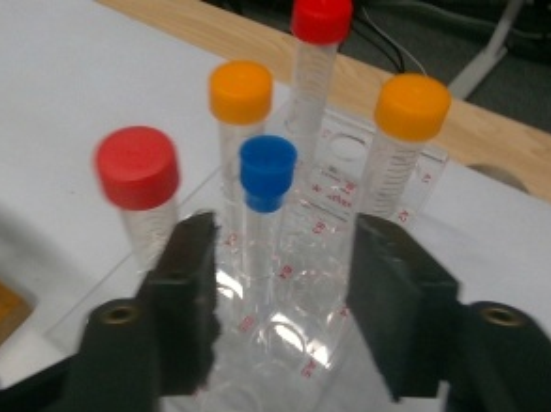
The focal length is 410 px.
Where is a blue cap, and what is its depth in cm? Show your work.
Pixel: (267, 155)
Opposite edges: (267, 136), (267, 211)
Apparent span = 211 - 136 = 75 px
Physical span ≈ 2.2 cm
Depth = focal length * physical span / apparent span = 410 * 2.2 / 75 = 12.0 cm
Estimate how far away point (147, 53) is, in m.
0.357
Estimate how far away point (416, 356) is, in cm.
7.4
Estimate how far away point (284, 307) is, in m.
0.138
